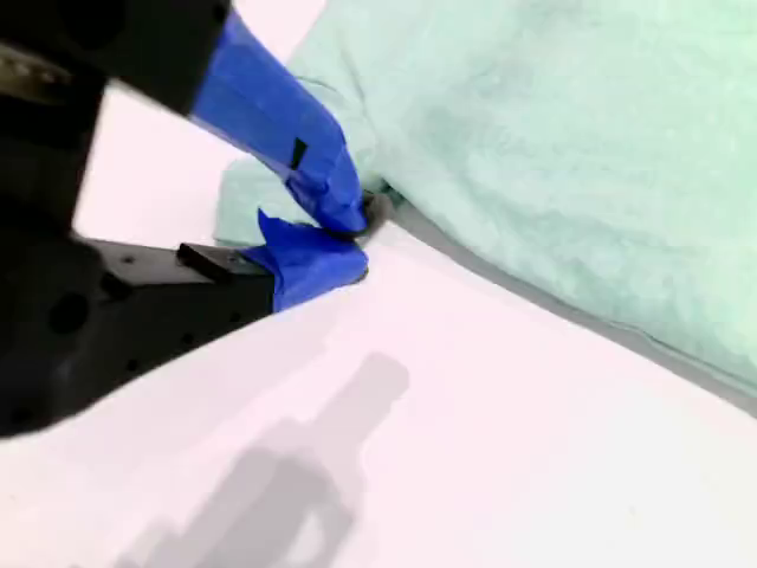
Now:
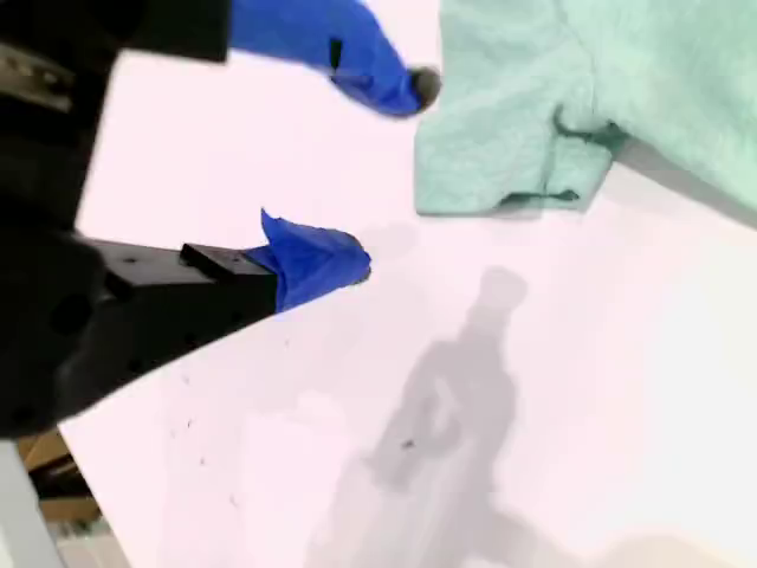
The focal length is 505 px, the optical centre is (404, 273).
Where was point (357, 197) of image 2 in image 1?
[206, 140]
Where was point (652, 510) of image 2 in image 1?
[343, 368]
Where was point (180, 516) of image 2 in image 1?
out of view
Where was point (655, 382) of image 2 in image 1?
[378, 287]
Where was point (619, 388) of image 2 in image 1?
[353, 290]
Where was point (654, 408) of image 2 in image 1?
[371, 303]
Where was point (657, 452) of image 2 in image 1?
[361, 331]
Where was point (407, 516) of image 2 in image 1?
[142, 385]
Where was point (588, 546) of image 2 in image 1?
[288, 395]
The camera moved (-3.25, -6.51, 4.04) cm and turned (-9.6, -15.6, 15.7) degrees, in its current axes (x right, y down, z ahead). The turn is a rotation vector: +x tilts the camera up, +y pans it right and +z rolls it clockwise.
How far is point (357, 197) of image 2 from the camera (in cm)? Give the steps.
Match in image 1: (206, 140)
Lens distortion: too large to triangulate
Estimated depth ≈ 25.1 cm
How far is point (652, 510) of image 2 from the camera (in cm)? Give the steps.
Match in image 1: (343, 368)
Lens distortion: too large to triangulate
Estimated depth ≈ 14.0 cm
